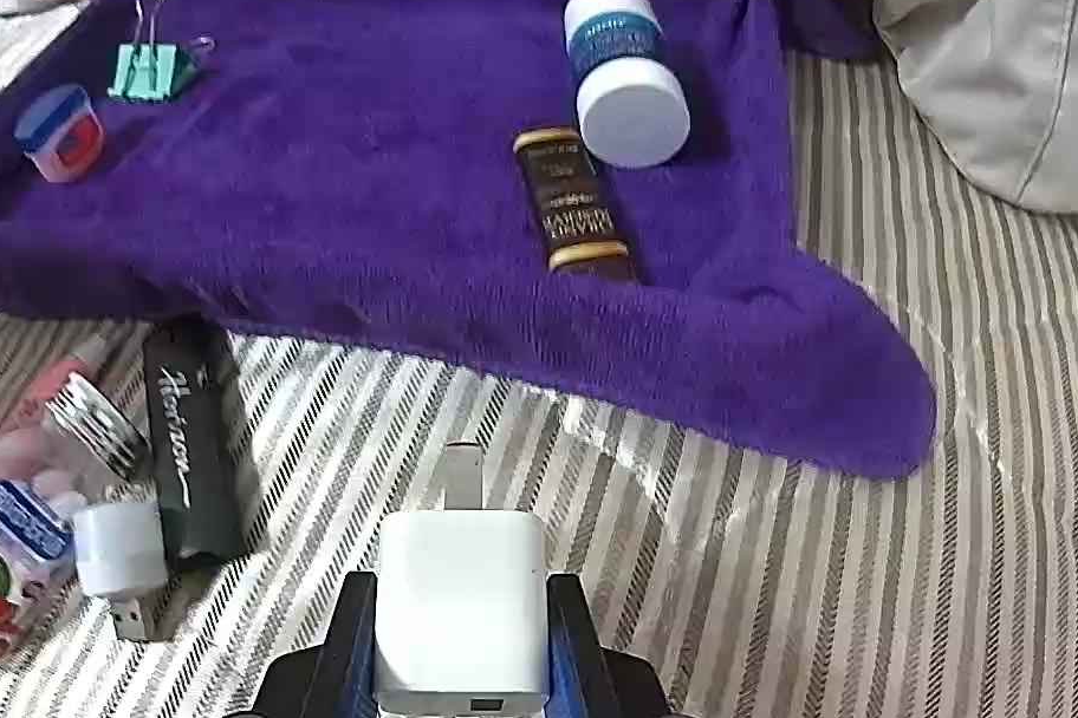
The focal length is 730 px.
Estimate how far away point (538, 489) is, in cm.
17.9
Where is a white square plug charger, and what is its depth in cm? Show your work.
Pixel: (462, 622)
Endpoints: (377, 578), (546, 580)
Size in pixels = √((546 − 377)² + (580 − 578)²) = 169 px
Real size ≈ 2.6 cm
Distance = focal length × real size ÷ size in pixels = 730 × 2.6 ÷ 169 = 11.2 cm
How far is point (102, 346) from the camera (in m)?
0.215
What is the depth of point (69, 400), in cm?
17.6
